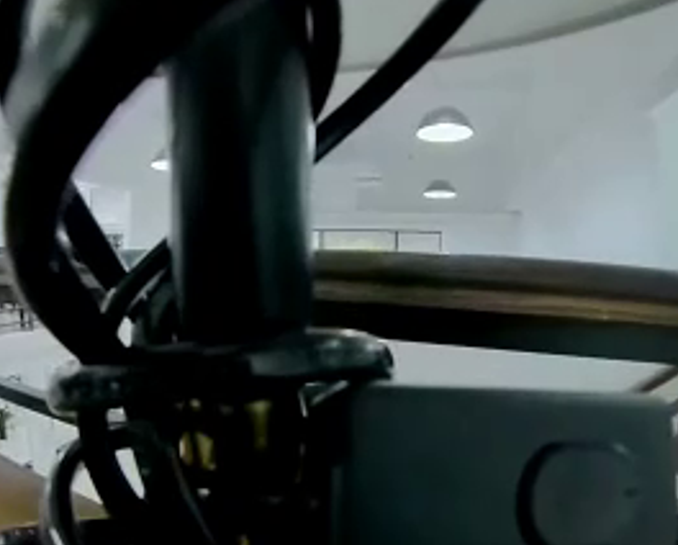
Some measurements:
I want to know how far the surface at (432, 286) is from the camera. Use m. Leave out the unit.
0.29
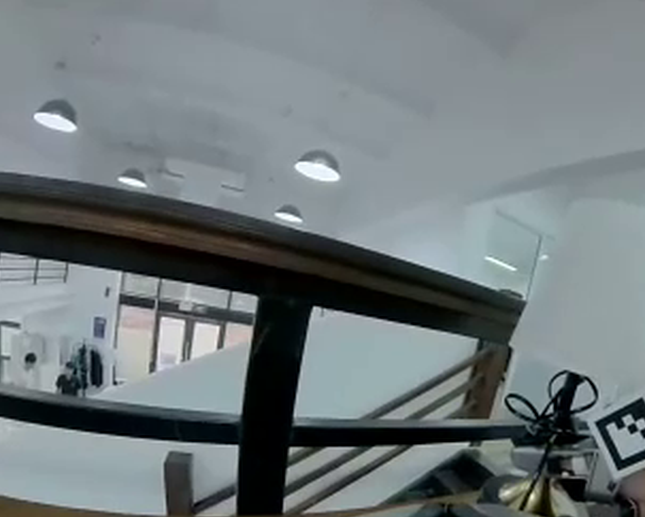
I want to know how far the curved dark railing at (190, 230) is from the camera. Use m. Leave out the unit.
0.33
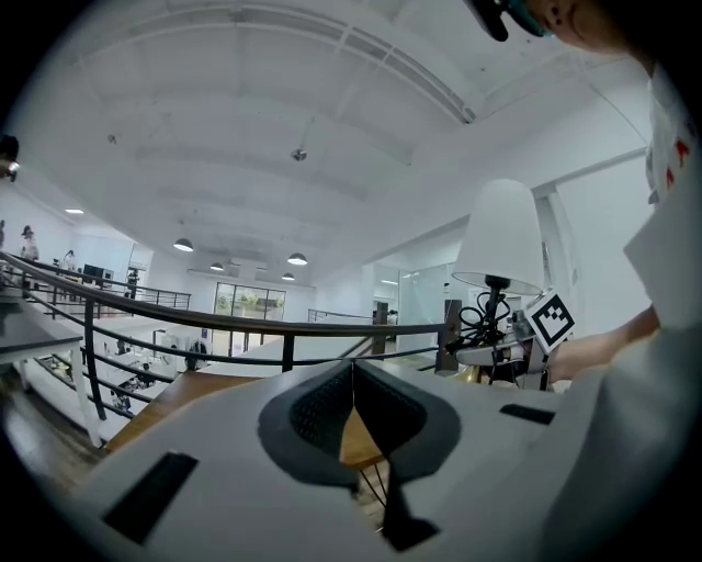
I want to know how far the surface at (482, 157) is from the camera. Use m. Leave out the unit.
1.27
